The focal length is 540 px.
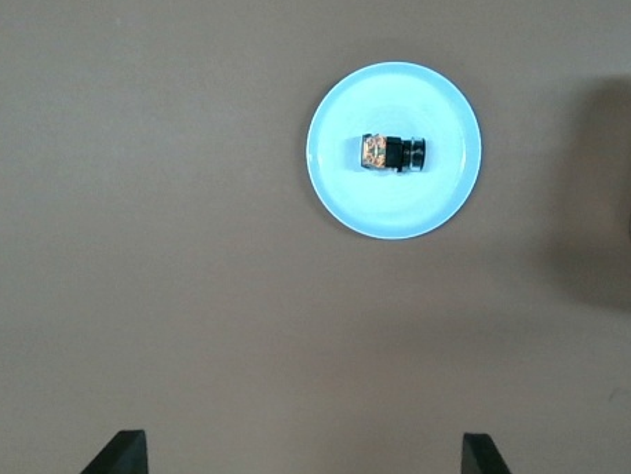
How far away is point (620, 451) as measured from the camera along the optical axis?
0.62m

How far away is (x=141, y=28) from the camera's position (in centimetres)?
58.5

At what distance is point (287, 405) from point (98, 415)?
8.87 inches

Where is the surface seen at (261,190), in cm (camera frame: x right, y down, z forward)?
(-6.0, -5.1, 60.0)

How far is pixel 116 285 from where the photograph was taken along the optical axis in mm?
616

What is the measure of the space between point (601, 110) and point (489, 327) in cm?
27.0

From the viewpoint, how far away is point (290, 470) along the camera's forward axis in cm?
63.5

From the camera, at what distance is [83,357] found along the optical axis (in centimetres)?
62.7

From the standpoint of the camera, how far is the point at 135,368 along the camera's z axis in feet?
2.06

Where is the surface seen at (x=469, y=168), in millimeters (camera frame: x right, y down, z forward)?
(167, -74, 575)

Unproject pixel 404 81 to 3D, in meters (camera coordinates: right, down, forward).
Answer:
(0.095, -0.164, 0.572)

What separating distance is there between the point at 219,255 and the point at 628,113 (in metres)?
0.48

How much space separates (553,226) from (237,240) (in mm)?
357

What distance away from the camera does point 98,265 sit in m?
0.61

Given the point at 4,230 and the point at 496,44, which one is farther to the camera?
the point at 4,230

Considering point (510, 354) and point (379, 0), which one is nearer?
point (379, 0)

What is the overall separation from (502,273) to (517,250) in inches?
1.24

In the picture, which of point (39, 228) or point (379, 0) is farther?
point (39, 228)

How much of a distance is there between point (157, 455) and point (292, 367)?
198mm

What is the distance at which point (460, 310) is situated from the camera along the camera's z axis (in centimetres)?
60.7

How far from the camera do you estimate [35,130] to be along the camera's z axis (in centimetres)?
60.0
